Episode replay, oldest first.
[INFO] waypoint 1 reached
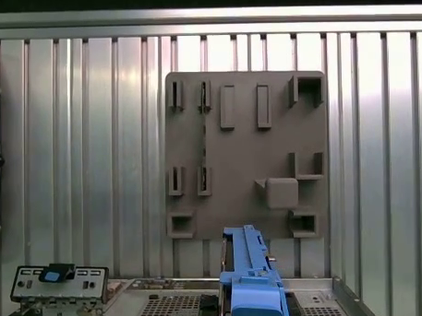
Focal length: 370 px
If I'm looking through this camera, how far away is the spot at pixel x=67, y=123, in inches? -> ~19.3 inches
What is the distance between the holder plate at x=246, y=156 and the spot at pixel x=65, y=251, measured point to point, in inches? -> ~10.6 inches
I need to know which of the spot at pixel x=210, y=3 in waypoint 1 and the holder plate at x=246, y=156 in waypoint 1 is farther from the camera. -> The spot at pixel x=210, y=3 in waypoint 1
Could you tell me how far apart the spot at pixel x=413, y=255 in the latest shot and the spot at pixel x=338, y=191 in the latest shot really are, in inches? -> ~5.2 inches
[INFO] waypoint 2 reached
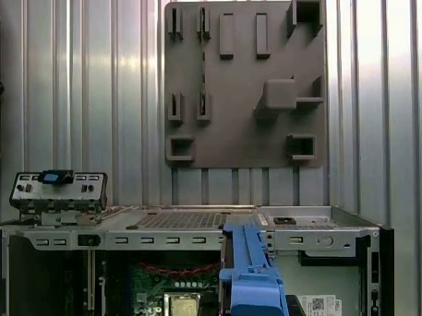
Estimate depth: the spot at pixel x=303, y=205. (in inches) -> ~18.5 inches
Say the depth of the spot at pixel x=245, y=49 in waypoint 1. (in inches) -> ~18.9 inches
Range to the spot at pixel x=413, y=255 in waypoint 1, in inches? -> ~18.3 inches
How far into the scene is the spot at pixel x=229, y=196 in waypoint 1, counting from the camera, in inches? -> ~18.4 inches
